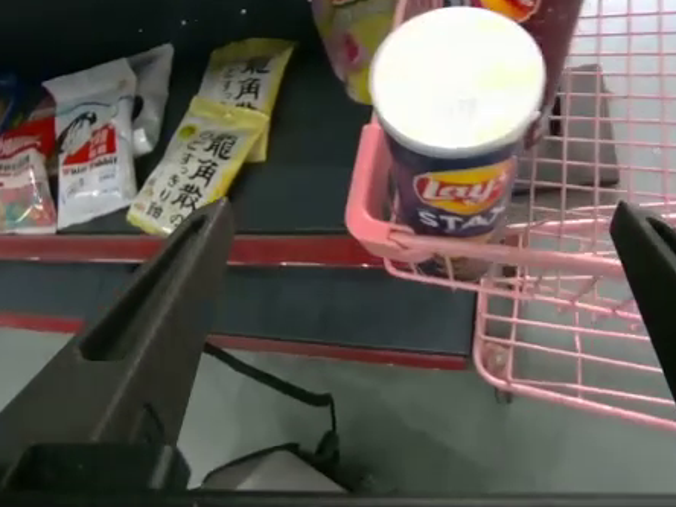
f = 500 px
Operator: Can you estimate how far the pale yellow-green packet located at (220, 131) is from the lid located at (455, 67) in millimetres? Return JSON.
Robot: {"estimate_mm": 497}
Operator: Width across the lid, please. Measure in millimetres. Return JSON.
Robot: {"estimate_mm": 64}
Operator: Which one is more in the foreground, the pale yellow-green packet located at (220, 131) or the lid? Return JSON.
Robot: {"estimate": "lid"}
